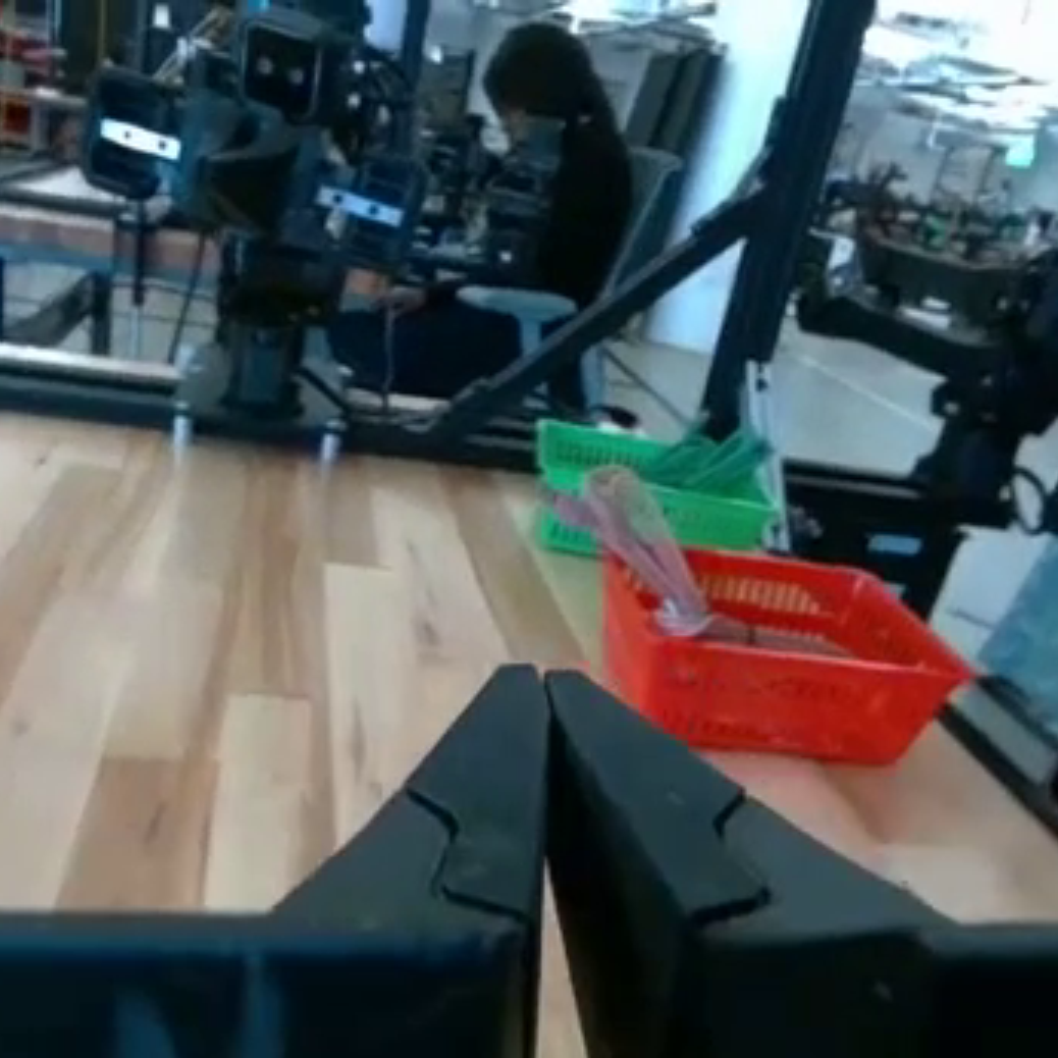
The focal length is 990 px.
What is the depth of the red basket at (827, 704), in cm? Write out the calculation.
Real span ≈ 16.4 cm
Edges: (606, 639), (971, 675)
Apparent span = sqrt((971 - 606)^2 + (675 - 639)^2) = 367 px
Distance = focal length * real span / apparent span = 990 * 16.4 / 367 = 44.2 cm
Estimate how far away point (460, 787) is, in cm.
7.7
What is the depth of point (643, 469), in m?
0.708
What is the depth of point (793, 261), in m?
0.743
